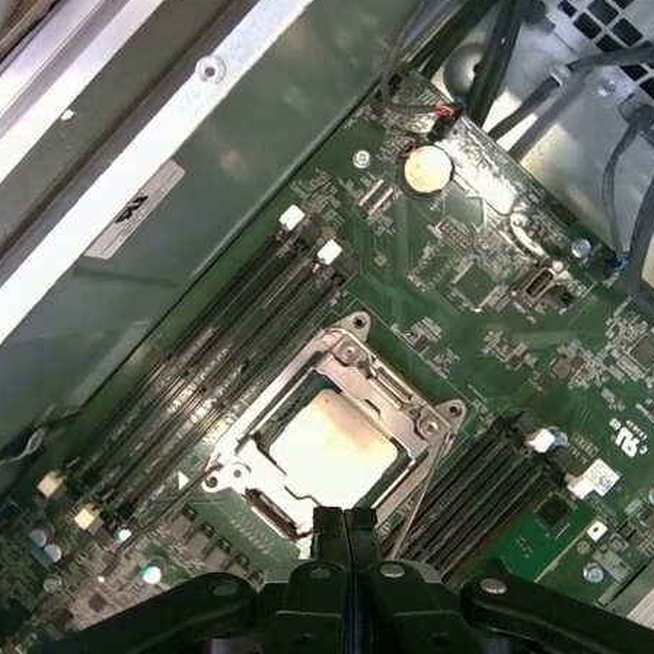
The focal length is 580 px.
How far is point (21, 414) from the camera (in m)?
0.200
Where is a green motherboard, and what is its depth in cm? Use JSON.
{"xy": [494, 305], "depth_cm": 24.7}
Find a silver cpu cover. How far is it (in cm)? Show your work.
Position in the image: (338, 431)
Edges: (266, 519), (397, 375)
Size in the image = sqrt((397 - 266)**2 + (519 - 375)**2) = 195 px
Physical size ~ 8.2 cm
Depth = focal length * physical size / size in the image = 580 * 8.2 / 195 = 24.4 cm
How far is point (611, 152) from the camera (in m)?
0.259
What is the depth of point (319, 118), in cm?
21.7
